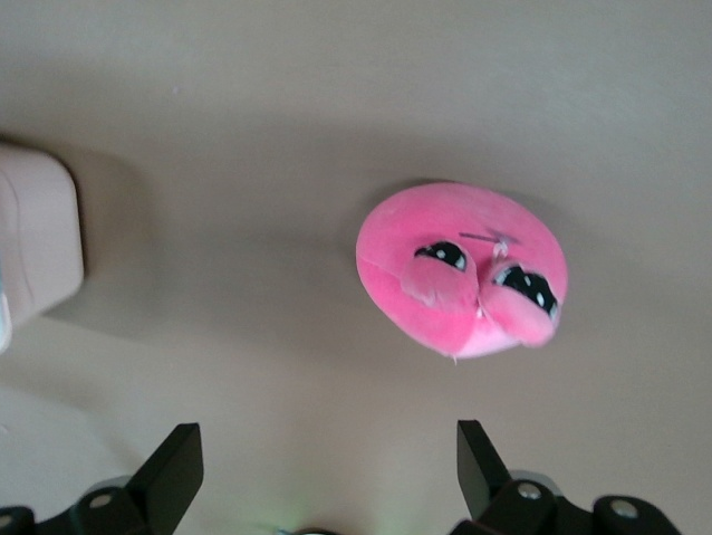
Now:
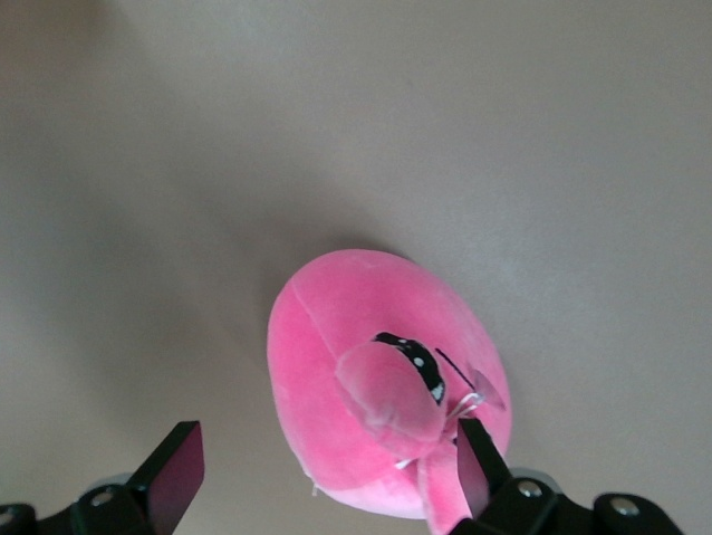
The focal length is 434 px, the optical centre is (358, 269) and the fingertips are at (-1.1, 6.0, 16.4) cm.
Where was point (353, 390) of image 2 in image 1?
[412, 293]
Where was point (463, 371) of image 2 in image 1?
[486, 235]
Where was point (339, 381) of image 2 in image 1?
[405, 292]
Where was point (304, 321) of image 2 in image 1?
[375, 270]
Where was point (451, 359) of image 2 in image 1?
[473, 233]
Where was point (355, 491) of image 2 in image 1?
[469, 345]
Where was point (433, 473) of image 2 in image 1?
[489, 308]
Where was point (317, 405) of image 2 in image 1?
[414, 312]
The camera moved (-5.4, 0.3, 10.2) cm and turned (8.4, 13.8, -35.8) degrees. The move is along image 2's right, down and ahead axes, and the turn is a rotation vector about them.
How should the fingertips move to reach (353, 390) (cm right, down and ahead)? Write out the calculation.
Same point in image 1: (412, 293)
Lens distortion: small
Without the rotation = (412, 293) rotated by (-8.4, -13.8, 35.8) degrees = (269, 350)
Shift in x = 269 - 353 = -84 px
Pixels from centre = 269 - 358 = -89 px
Depth = (focal length * move right - pixels from centre * move ahead) / shift = (434 * (-5.4) - (-89) * 10.2) / (-84) = (-2343.6 - (-907.8)) / (-84) = -1435.8 / (-84) = 17.1 cm
Right of the camera = (x - centre x) * depth / focal length = (353 - 358) * 17.1 / 434 = -0.2 cm
Down from the camera = (y - centre y) * depth / focal length = (390 - 269) * 17.1 / 434 = 4.8 cm
From the fingertips = (right, down, depth) - fingertips = (-0.2, 4.8, 17.1) - (-1.1, 6.0, 16.4) = (0.9, -1.2, 0.7) cm
Is that point where the fingertips would close? maybe
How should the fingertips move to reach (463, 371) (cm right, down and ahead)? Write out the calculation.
Same point in image 1: (486, 235)
Lens distortion: small
Without the rotation = (486, 235) rotated by (-8.4, -13.8, 35.8) degrees = (362, 343)
Shift in x = 362 - 463 = -101 px
Pixels from centre = 362 - 358 = 4 px
Depth = (focal length * move right - pixels from centre * move ahead) / shift = (434 * (-5.4) - 4 * 10.2) / (-101) = (-2343.6 - 40.8) / (-101) = -2384.4 / (-101) = 23.6 cm
Right of the camera = (x - centre x) * depth / focal length = (463 - 358) * 23.6 / 434 = 5.7 cm
Down from the camera = (y - centre y) * depth / focal length = (371 - 269) * 23.6 / 434 = 5.5 cm
From the fingertips = (right, down, depth) - fingertips = (5.7, 5.5, 23.6) - (-1.1, 6.0, 16.4) = (6.8, -0.5, 7.2) cm
Is that point where the fingertips would close? no
